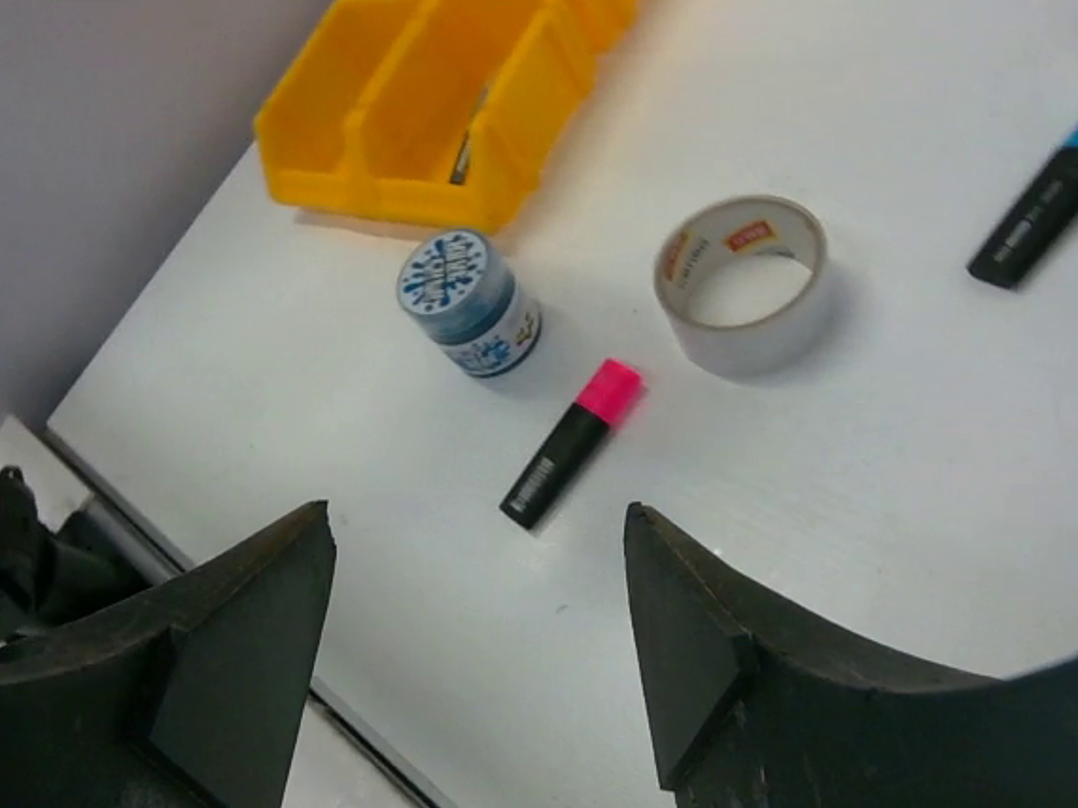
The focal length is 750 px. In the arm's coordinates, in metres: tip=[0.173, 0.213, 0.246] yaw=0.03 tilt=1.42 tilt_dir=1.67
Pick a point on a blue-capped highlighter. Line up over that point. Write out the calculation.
Blue-capped highlighter: pixel (1058, 195)
Spot straight below the gripper: (738, 708)
Offset right in the picture ≈ 0.184 m
Offset up in the picture ≈ 0.209 m
Picture right, in the arm's axes = (cos(yaw), sin(yaw)) = (cos(0.03), sin(0.03)) = (1.000, 0.030)
Picture up, in the arm's axes = (-sin(yaw), cos(yaw)) = (-0.030, 1.000)
Move = offset right × picture right + offset up × picture up = 0.184 × (1.000, 0.030) + 0.209 × (-0.030, 1.000) = (0.178, 0.215) m
Target = tip + move = (0.173, 0.213) + (0.178, 0.215) = (0.351, 0.428) m
Length of the move = √(0.178² + 0.215²) = 0.279 m
Lined up already (within 0.02 m)? 0.279 ≥ 0.02, so no
